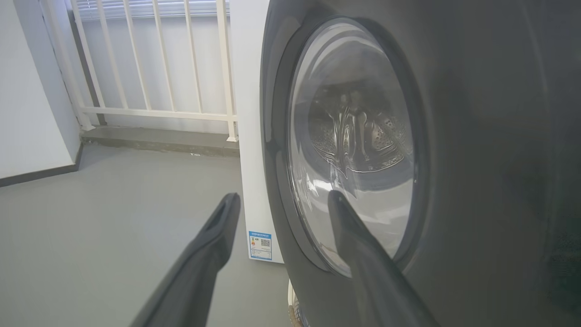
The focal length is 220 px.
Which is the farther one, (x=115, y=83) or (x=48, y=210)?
(x=115, y=83)

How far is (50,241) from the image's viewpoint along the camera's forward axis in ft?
2.316

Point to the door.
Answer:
(454, 136)

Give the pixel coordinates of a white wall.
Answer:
(32, 91)

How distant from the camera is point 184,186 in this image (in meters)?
1.027

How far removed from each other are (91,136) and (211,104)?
0.800 meters

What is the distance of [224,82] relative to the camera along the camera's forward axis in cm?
114.9

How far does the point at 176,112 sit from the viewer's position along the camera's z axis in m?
1.256

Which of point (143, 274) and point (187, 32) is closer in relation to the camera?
point (143, 274)

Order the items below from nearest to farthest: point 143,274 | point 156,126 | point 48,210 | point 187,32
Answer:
point 143,274, point 48,210, point 187,32, point 156,126

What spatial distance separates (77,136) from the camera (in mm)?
1242

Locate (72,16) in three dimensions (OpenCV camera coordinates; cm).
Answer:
(-114.8, -75.8, 110.4)

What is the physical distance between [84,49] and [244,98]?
1.320 m

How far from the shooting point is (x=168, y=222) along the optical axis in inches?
31.95

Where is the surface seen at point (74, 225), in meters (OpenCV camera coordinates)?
(-0.775, 0.238, 0.774)

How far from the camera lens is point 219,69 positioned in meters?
1.143

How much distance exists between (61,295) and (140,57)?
110.2cm

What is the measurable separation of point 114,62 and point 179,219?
3.232 ft

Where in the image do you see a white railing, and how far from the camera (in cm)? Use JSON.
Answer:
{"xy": [164, 68], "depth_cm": 116.0}

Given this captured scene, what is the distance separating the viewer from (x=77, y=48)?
1.171 metres
